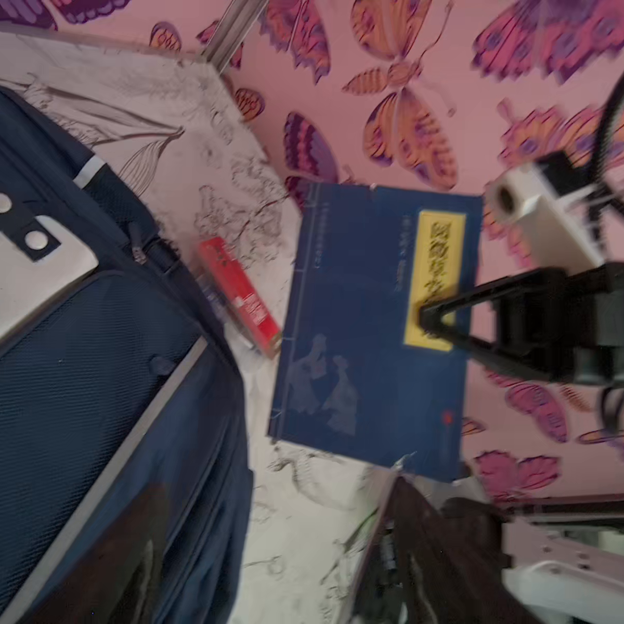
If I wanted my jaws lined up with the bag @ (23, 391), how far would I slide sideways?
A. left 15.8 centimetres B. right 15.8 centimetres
A.
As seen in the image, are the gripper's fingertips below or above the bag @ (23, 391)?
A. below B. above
A.
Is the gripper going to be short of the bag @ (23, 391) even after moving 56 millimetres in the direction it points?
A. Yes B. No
A.
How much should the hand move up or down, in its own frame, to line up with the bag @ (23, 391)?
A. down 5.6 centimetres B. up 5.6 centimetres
A.
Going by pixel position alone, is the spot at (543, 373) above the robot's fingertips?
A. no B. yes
B.
